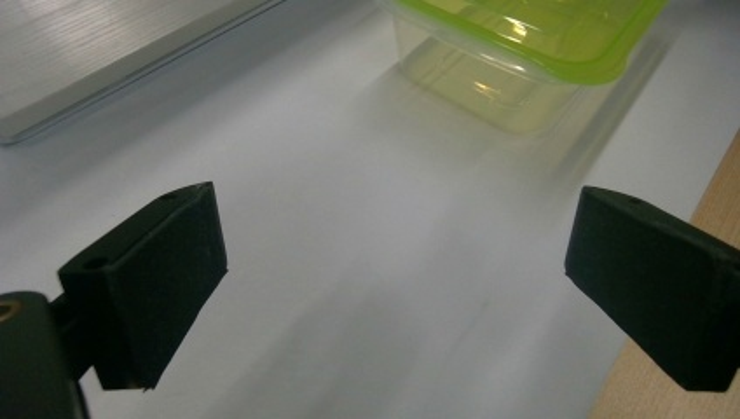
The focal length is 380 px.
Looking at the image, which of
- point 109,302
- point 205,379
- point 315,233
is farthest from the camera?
point 315,233

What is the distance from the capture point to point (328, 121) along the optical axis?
19.0 centimetres

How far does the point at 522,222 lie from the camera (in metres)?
0.162

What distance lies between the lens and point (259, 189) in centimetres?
16.8

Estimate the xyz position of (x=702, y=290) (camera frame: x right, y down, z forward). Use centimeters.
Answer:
(5.5, 1.3, 6.2)

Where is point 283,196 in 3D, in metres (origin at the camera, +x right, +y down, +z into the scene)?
(-0.038, -0.006, 0.166)

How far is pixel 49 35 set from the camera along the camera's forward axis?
20.0 cm

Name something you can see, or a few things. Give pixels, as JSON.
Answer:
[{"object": "container", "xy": [526, 53]}]

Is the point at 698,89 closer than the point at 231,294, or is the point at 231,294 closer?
the point at 231,294

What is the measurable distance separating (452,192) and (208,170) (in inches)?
4.38

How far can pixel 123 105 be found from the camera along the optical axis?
7.62 inches

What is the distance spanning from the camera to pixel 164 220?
73 mm

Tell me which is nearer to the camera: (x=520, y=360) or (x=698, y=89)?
(x=520, y=360)

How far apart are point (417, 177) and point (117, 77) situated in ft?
0.530

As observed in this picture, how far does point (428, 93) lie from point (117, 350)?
0.179m

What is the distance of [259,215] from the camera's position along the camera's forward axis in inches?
6.33

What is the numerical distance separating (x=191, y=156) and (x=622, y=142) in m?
0.209

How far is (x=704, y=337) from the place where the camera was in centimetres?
6.3
